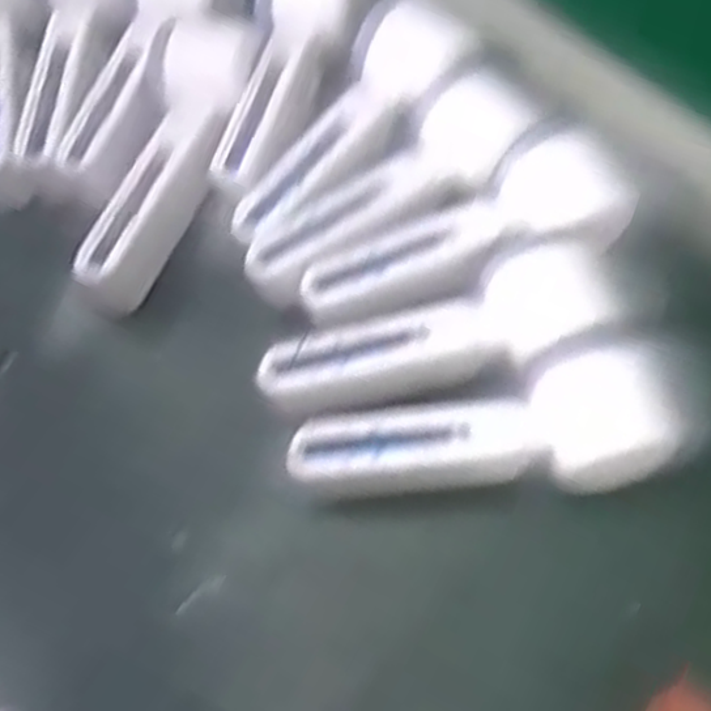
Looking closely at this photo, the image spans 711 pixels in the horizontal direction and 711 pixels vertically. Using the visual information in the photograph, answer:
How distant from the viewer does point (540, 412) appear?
426 millimetres

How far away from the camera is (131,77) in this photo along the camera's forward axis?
1.704 ft

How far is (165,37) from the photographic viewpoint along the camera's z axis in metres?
0.51

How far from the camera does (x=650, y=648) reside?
16.75 inches

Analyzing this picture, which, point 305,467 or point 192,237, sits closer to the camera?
point 305,467

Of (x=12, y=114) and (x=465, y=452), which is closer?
(x=465, y=452)

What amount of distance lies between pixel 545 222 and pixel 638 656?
7.78 inches

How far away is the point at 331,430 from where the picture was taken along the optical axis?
435mm

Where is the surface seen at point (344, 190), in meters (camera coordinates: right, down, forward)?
(-0.005, -0.082, 0.483)

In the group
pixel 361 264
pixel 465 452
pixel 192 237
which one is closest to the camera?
pixel 465 452

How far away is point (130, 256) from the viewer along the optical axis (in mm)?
485

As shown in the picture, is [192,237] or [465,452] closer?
[465,452]

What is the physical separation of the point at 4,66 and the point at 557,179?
28.9 centimetres

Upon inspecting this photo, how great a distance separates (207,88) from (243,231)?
0.10 metres

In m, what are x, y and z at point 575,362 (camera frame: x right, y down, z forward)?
(0.096, 0.003, 0.425)

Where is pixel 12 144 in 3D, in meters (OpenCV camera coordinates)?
(-0.170, -0.107, 0.510)

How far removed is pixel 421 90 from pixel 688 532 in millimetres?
250

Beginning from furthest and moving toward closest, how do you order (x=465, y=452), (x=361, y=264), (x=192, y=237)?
(x=192, y=237) → (x=361, y=264) → (x=465, y=452)

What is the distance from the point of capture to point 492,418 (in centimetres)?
42.8

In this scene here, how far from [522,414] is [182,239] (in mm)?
199

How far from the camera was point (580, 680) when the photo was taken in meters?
0.43

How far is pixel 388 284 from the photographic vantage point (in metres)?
0.46

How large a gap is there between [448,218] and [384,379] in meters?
0.09
